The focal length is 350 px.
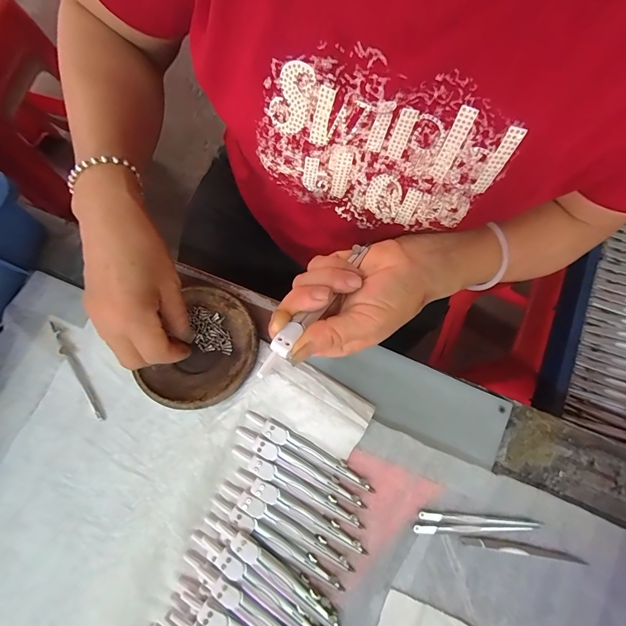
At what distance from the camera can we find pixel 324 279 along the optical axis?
0.769 ft

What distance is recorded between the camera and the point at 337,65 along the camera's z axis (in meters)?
0.203

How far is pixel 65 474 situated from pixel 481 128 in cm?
41.7

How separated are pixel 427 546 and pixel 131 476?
0.266 meters

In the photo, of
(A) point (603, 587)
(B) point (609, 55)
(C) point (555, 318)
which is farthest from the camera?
(C) point (555, 318)

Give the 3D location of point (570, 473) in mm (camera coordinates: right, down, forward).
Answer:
(239, 149, 320)

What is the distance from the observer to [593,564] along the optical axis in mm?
296

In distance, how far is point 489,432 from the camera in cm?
31.9

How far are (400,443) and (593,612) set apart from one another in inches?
8.14

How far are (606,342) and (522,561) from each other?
329 millimetres

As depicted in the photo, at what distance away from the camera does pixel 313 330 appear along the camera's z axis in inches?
8.82

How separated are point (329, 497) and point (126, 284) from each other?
241 mm

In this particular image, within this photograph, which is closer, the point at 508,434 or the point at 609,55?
the point at 609,55

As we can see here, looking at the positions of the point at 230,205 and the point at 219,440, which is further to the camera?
the point at 230,205

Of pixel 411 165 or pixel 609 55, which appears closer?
pixel 609 55

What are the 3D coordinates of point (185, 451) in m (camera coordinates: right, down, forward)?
(-0.112, 0.123, 0.306)

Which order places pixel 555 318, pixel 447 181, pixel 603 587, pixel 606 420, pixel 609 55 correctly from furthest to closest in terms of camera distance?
pixel 555 318, pixel 606 420, pixel 603 587, pixel 447 181, pixel 609 55

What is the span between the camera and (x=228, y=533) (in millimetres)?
286

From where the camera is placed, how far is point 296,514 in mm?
301

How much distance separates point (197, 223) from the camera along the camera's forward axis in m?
0.476

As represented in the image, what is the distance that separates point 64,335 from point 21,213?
0.117 m

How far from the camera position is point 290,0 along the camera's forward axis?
188 millimetres

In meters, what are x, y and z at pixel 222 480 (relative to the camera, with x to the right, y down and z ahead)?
(-0.081, 0.150, 0.309)
